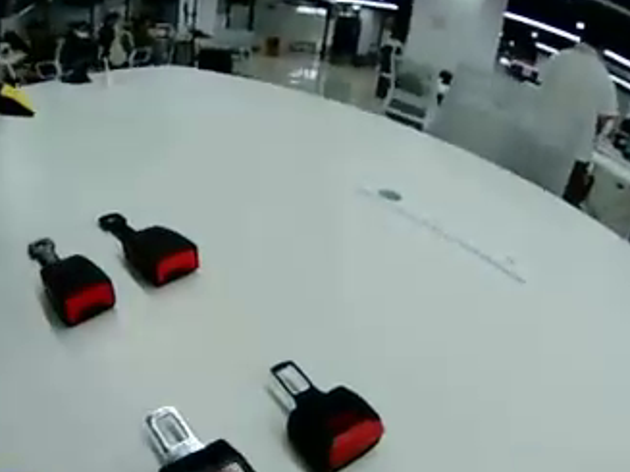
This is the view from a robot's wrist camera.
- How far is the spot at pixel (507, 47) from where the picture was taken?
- 211.2 inches
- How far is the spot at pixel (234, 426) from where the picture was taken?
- 9.4 inches
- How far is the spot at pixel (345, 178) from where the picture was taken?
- 26.8 inches
